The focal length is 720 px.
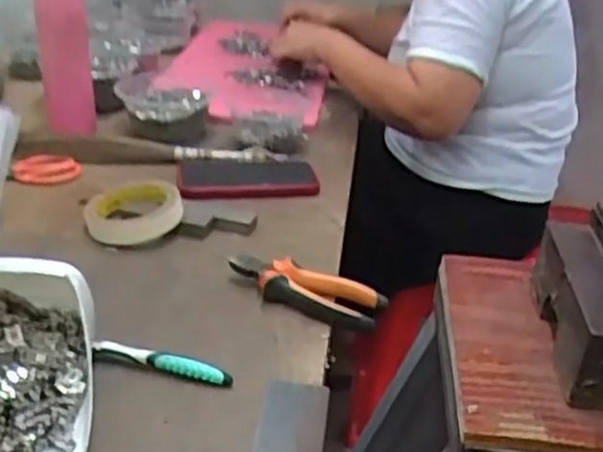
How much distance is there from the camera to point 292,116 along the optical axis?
1.057 m

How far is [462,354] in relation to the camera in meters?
0.671

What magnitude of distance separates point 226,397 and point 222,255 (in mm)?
221

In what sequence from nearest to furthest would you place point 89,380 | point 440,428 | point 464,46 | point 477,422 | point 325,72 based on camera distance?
point 89,380 < point 477,422 < point 440,428 < point 464,46 < point 325,72

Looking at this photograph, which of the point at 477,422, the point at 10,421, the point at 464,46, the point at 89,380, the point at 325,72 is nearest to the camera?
the point at 10,421

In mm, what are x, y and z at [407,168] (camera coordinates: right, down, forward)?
(192, -103, 1313)

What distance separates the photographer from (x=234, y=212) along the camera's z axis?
0.805 m

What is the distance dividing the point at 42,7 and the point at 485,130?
0.678 m

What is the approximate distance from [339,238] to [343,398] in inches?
33.69

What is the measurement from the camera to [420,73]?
3.865 feet

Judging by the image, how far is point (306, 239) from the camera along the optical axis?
81.1 cm

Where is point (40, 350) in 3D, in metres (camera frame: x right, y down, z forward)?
(-0.186, 0.089, 0.513)

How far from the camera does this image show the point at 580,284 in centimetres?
70.4

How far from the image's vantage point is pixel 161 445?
0.496m

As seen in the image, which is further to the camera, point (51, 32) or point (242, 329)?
point (51, 32)

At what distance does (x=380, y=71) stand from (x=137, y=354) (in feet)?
2.503

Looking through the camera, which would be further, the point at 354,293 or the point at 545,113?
the point at 545,113

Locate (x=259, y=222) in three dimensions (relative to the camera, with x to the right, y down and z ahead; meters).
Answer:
(-0.046, -0.003, 0.794)

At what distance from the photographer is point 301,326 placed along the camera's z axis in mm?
634

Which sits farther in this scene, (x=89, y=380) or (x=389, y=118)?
(x=389, y=118)

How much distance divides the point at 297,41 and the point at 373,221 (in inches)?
13.32

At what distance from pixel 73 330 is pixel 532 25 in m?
0.880

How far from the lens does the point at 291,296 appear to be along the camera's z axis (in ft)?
2.138
